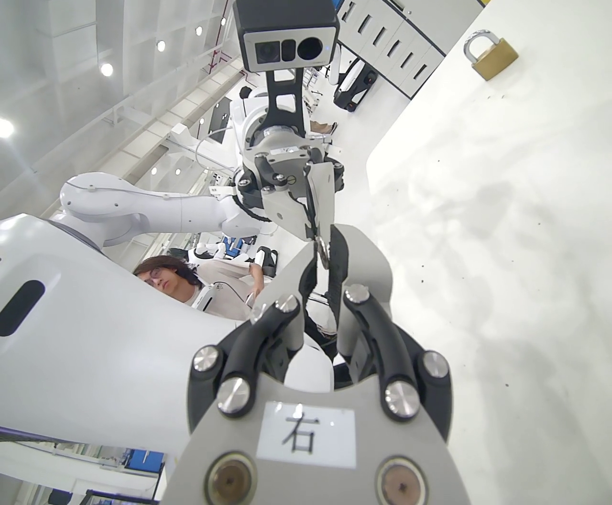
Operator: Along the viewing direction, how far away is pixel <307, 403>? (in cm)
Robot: 5.5 centimeters.
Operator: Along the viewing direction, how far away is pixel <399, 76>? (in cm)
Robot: 216.5 centimeters.
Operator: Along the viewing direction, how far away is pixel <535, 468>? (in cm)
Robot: 12.1 centimeters.
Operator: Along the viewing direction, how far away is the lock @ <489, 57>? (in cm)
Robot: 26.7 centimeters.
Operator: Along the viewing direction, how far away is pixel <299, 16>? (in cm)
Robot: 13.3 centimeters.
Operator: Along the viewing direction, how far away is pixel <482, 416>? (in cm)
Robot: 16.1 centimeters.
